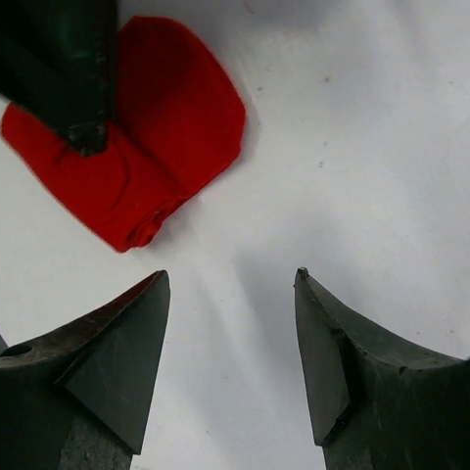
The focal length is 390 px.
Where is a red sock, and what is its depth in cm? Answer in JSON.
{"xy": [148, 147], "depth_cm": 18.4}
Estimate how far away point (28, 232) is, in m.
0.217
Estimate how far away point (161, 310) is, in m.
0.136
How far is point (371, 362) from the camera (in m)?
0.065
